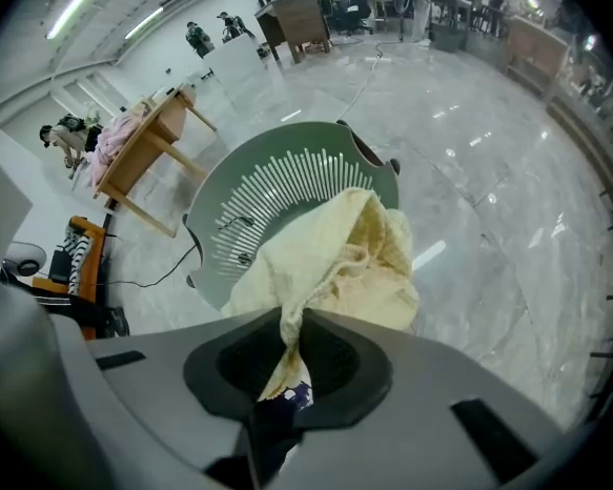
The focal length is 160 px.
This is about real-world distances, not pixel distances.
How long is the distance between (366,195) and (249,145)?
0.944 ft

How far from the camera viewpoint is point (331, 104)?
0.705 meters

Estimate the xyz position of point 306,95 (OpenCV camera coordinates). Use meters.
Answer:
(0.017, -0.988, 0.806)

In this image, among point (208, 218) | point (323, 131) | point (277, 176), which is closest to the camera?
point (323, 131)

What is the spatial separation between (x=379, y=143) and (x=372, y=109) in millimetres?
275

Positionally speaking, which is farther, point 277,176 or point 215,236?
point 277,176

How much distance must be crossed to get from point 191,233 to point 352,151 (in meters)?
0.332

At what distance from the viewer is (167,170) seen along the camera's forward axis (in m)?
1.031

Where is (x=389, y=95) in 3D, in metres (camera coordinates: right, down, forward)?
(0.487, -0.825, 0.629)

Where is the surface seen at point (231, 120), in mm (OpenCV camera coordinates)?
(-580, -981, 969)

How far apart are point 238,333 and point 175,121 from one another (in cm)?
75.6

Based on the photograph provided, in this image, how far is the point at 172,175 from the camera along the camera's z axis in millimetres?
965

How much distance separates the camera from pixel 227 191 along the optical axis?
32.4 centimetres

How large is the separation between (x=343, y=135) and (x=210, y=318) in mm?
712

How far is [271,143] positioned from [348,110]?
66.5cm

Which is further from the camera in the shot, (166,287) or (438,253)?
(166,287)

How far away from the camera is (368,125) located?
0.594 metres

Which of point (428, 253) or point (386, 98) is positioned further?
point (386, 98)

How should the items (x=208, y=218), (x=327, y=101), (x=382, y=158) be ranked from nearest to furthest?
(x=208, y=218) → (x=382, y=158) → (x=327, y=101)

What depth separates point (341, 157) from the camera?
28.2 centimetres

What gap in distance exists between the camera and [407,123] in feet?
1.794

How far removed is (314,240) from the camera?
0.110 metres

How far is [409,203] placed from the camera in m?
0.459
